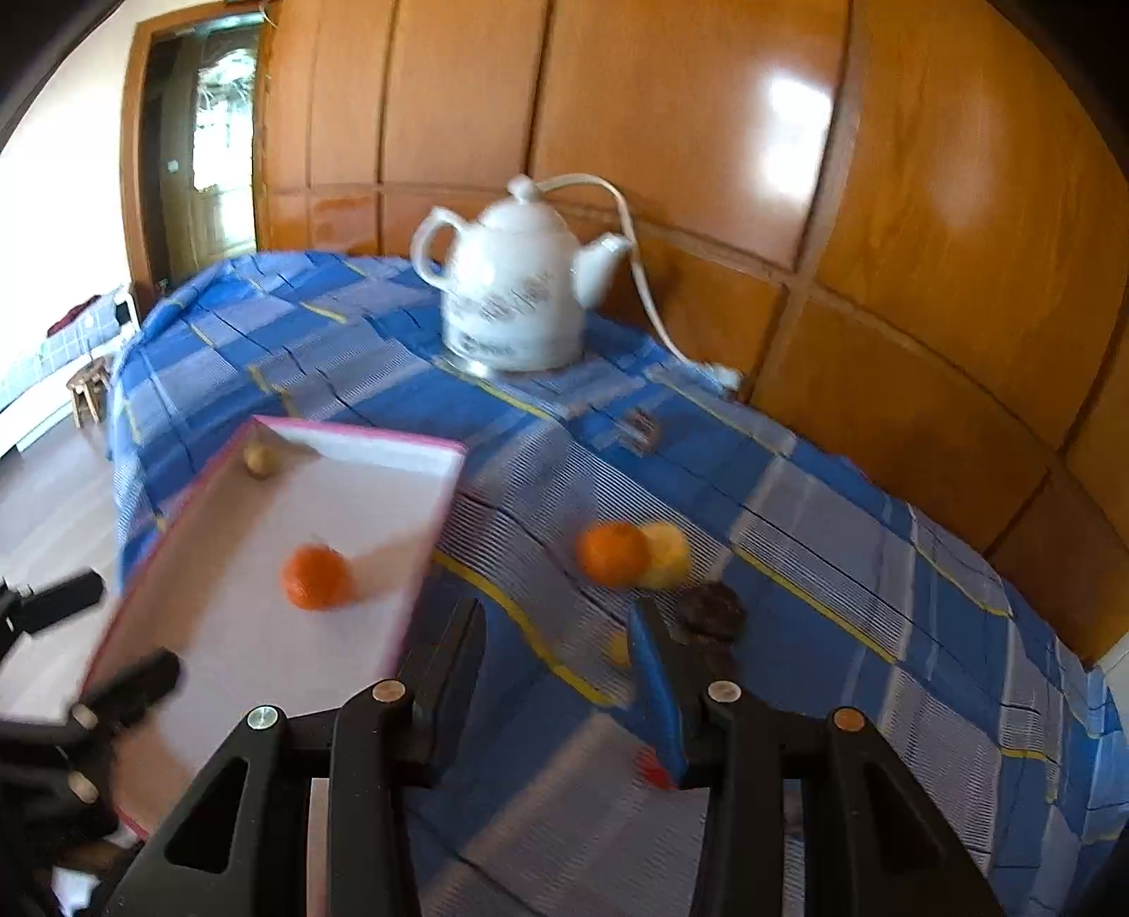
How wide is the large orange at (613, 555) where the fingers would close on it in mm? Just the number.
42
Find which of the white kettle and the large orange at (613, 555) lies farther from the camera.
white kettle
